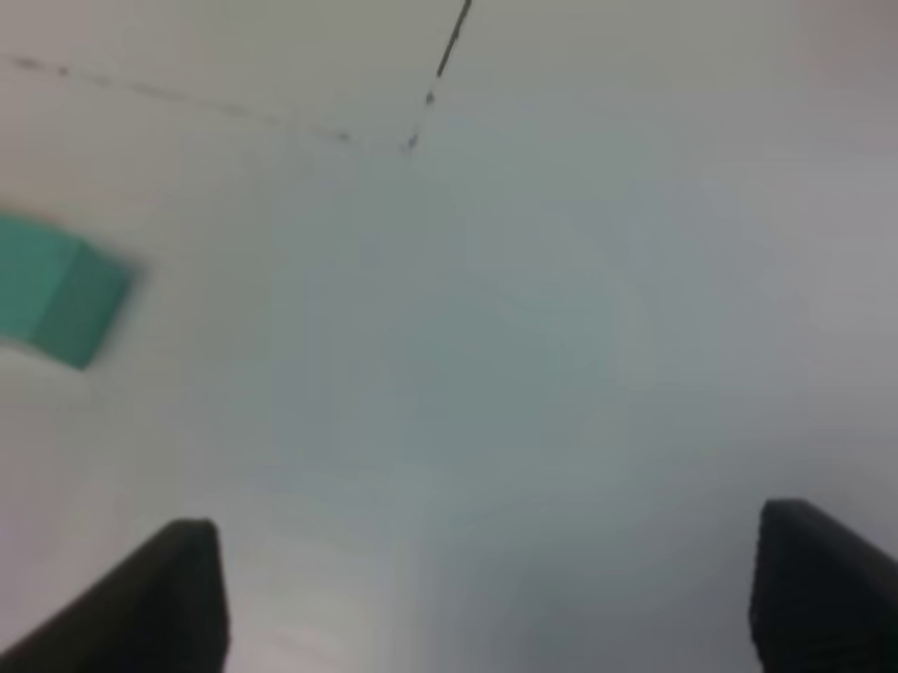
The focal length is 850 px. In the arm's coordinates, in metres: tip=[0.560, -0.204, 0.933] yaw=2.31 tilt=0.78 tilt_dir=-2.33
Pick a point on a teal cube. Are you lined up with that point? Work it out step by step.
Teal cube: pixel (61, 293)
Where the gripper would land, going straight down: (477, 622)
Gap right in the image ≈ -0.136 m
Gap up in the image ≈ 0.104 m
Image right, in the arm's axes = (cos(yaw), sin(yaw)) = (cos(2.31), sin(2.31)) = (-0.674, 0.739)
Image up, in the arm's axes = (-sin(yaw), cos(yaw)) = (-0.739, -0.674)
Move = gap right × image right + gap up × image up = -0.136 × (-0.674, 0.739) + 0.104 × (-0.739, -0.674) = (0.015, -0.171) m
Target = tip + move = (0.560, -0.204) + (0.015, -0.171) = (0.575, -0.375) m
Length of the move = √(0.015² + (-0.171)²) = 0.172 m
Lined up (within 0.02 m)? 0.172 ≥ 0.02, so no
